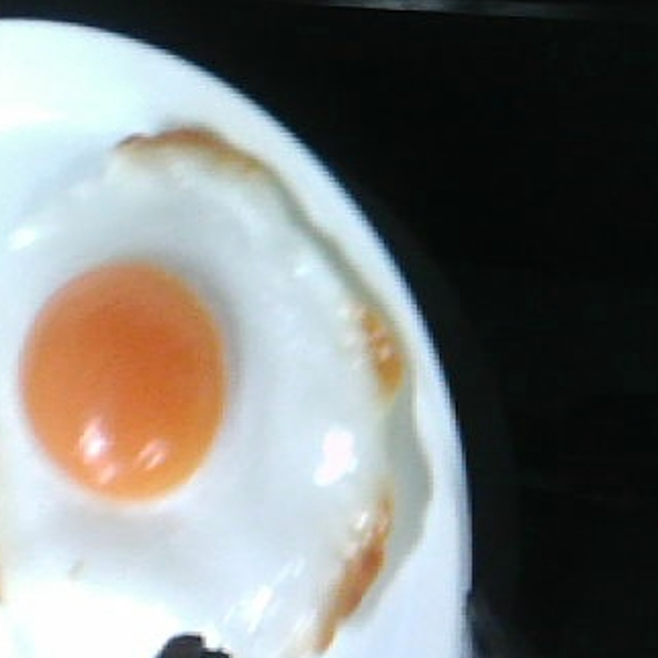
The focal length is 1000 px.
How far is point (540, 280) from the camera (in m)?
0.172
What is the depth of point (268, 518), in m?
0.176
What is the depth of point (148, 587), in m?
0.187
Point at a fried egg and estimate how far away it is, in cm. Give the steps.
Position in the image: (180, 426)
Endpoints: (13, 234), (332, 638)
Span in pixels = √((332 - 13)² + (638 - 234)²) = 515 px
True span ≈ 9.9 cm
Distance from the camera = focal length × true span / span in pixels = 1000 × 9.9 / 515 = 19.2 cm
